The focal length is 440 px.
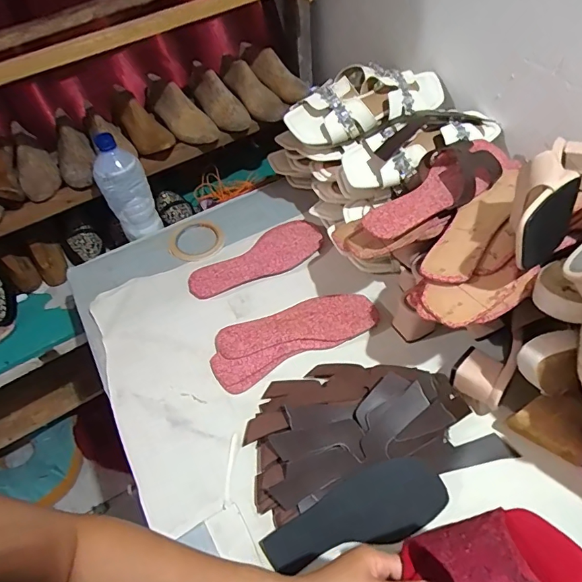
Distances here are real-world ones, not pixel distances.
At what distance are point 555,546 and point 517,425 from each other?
0.221 metres

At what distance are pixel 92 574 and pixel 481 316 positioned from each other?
1.396 ft

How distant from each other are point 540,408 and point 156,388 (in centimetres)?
50.4

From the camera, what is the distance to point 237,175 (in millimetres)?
1175

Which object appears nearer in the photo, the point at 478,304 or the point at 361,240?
the point at 478,304

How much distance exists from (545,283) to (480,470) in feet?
0.798

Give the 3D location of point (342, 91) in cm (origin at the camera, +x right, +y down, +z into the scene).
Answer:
(7.9, -30.9, 68.6)

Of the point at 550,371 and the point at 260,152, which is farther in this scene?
the point at 260,152

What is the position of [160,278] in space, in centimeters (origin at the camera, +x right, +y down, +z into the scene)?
(-22.7, -2.2, 77.0)

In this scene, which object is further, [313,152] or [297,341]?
[313,152]

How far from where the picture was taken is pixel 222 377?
0.634m

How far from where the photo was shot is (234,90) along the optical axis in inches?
38.84

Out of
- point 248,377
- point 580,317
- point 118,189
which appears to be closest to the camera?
point 580,317

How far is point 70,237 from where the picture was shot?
1.007 metres

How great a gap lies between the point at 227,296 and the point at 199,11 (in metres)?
0.482

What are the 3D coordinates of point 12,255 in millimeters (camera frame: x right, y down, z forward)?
(-602, -76, 955)

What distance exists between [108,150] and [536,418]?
30.62 inches

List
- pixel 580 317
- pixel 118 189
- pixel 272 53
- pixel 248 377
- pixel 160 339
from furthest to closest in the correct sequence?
1. pixel 272 53
2. pixel 118 189
3. pixel 160 339
4. pixel 248 377
5. pixel 580 317

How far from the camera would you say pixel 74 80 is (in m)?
1.052

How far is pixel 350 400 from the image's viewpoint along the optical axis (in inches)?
22.15

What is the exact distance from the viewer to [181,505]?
0.535 metres

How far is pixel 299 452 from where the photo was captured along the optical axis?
0.527 metres

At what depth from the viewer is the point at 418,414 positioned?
1.740ft
